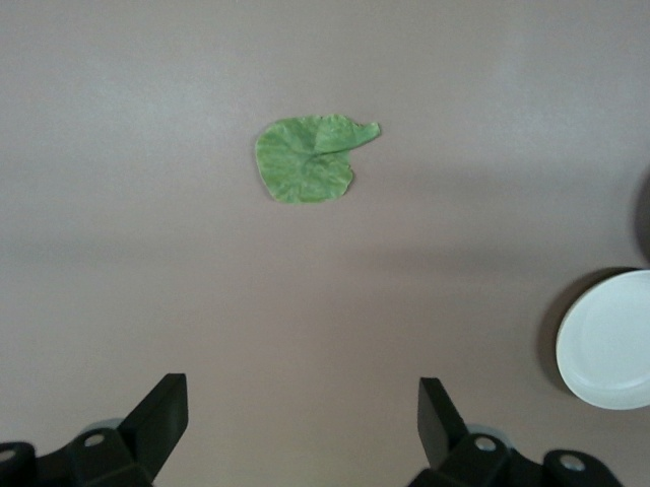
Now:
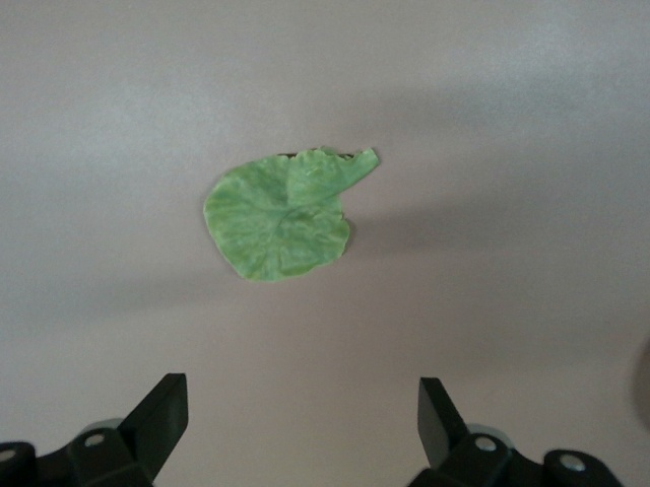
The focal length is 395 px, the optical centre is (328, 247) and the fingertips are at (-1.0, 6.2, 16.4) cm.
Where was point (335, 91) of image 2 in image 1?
[358, 80]
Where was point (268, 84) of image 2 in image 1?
[314, 67]
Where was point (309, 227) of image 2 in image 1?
[325, 170]
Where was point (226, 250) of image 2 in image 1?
[265, 175]
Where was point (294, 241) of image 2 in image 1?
[312, 179]
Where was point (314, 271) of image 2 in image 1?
[322, 203]
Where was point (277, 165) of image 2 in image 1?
[312, 122]
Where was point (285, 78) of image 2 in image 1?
[326, 65]
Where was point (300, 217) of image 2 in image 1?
[320, 162]
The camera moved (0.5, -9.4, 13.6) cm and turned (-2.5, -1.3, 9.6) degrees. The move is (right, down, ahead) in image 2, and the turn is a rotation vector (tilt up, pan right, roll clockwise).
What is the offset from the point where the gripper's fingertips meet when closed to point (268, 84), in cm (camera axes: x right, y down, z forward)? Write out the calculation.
In image 1: (314, 67)
Lens distortion: small
With the camera's turn undone = (314, 67) rotated by (2.5, 1.3, -9.6) degrees = (291, 50)
Shift in y = 50 - 84 = -34 px
Pixels from centre = 50 - 247 = -197 px
Depth = (focal length * move down - pixels from centre * move ahead) / shift = (395 * (-9.4) - (-197) * 13.6) / (-34) = (-3713 - (-2679.2)) / (-34) = -1033.8 / (-34) = 30.4 cm
Right of the camera = (x - centre x) * depth / focal length = (268 - 328) * 30.4 / 395 = -4.6 cm
Down from the camera = (y - centre y) * depth / focal length = (84 - 247) * 30.4 / 395 = -12.5 cm
Offset = (right, down, depth) - fingertips = (-4.6, -12.5, 30.4) - (-1.0, 6.2, 16.4) = (-3.6, -18.7, 14.0) cm
Would closing now pinch that exact spot? no
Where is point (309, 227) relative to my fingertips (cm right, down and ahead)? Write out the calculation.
In image 1: (325, 170)
Lens distortion: small
With the camera's turn undone = (325, 170) rotated by (2.5, 1.3, -9.6) degrees = (320, 153)
Shift in y = 153 - 227 = -74 px
Pixels from centre = 153 - 247 = -94 px
Depth = (focal length * move down - pixels from centre * move ahead) / shift = (395 * (-9.4) - (-94) * 13.6) / (-74) = (-3713 - (-1278.4)) / (-74) = -2434.6 / (-74) = 32.9 cm
Right of the camera = (x - centre x) * depth / focal length = (309 - 328) * 32.9 / 395 = -1.6 cm
Down from the camera = (y - centre y) * depth / focal length = (227 - 247) * 32.9 / 395 = -1.7 cm
Offset = (right, down, depth) - fingertips = (-1.6, -1.7, 32.9) - (-1.0, 6.2, 16.4) = (-0.6, -7.9, 16.5) cm
Would closing now pinch that exact spot? no
